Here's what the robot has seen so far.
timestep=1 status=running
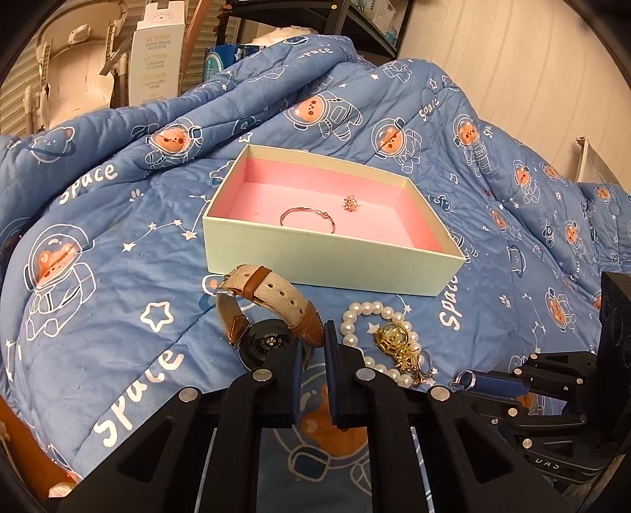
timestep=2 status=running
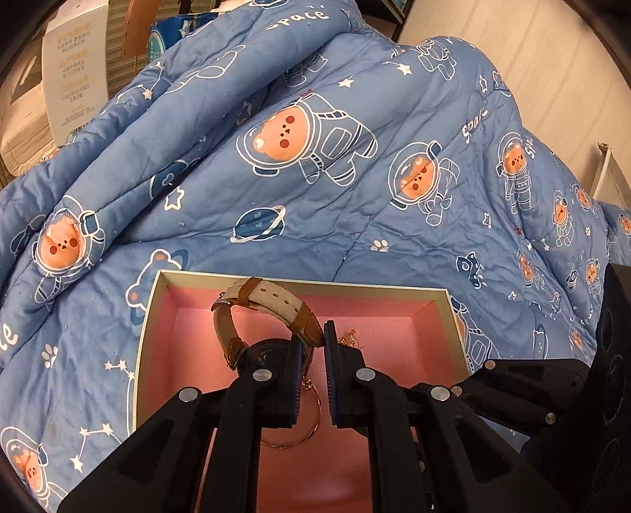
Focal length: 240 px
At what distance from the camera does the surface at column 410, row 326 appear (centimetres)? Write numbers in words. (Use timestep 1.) seventeen centimetres
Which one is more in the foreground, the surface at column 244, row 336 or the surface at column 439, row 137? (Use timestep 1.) the surface at column 244, row 336
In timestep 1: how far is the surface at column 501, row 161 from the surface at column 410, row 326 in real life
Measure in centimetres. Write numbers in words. fifty centimetres
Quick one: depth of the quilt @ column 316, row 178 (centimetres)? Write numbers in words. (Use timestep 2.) twenty centimetres
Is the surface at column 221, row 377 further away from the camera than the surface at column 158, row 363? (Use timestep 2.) yep
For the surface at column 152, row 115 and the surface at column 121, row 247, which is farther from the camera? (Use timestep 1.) the surface at column 152, row 115
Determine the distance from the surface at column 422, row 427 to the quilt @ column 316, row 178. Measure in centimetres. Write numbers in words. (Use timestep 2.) nineteen centimetres
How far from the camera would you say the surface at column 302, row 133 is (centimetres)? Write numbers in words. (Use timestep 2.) sixteen centimetres
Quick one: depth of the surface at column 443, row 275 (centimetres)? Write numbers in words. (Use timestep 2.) twenty-four centimetres
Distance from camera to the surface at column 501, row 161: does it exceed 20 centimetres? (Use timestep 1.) yep
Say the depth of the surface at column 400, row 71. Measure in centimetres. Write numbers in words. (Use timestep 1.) thirty centimetres
